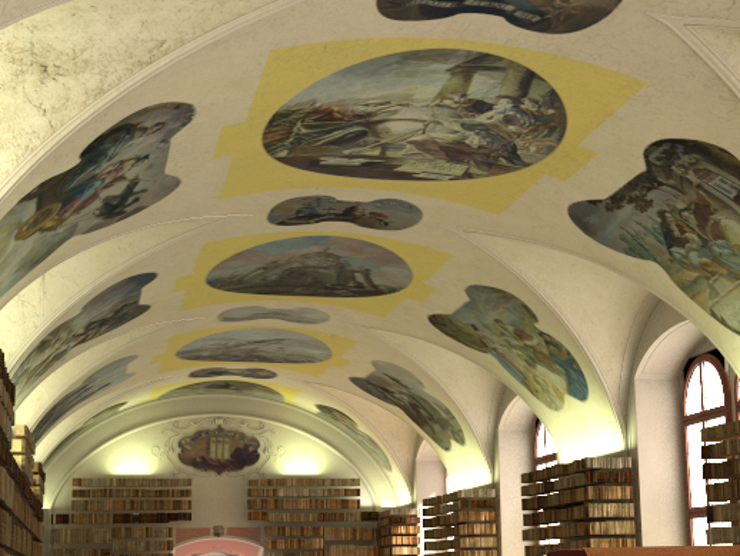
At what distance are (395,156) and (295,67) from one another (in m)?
3.74

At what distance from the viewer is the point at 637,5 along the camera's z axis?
12.7 meters

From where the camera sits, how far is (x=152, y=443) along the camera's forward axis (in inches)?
1495

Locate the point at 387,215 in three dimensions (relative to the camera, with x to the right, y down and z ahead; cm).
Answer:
(29, -99, 2018)

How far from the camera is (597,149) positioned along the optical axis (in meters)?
16.1

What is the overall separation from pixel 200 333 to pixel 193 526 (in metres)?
10.8

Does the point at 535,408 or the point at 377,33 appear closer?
the point at 377,33

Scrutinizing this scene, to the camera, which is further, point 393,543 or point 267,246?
point 393,543

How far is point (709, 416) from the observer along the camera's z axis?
21377 millimetres

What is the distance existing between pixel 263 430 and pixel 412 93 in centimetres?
2476

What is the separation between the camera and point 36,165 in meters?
12.9

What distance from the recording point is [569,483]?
75.4 feet

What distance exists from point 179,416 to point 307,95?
81.0ft

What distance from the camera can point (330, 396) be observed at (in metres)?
36.0

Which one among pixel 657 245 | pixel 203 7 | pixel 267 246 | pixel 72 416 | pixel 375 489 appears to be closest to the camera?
pixel 203 7

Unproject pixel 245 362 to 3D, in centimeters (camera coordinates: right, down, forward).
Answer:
(-329, 223, 3352)

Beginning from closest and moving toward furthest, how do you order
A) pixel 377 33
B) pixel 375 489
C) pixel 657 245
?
pixel 377 33 < pixel 657 245 < pixel 375 489

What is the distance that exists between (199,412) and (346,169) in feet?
71.5

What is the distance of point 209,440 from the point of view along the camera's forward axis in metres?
38.3

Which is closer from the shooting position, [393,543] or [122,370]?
[122,370]

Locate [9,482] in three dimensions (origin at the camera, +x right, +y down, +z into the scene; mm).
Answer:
(-5329, 3029, 18840)

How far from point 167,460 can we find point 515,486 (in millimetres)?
12555

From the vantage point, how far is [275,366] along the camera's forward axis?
33.9 metres
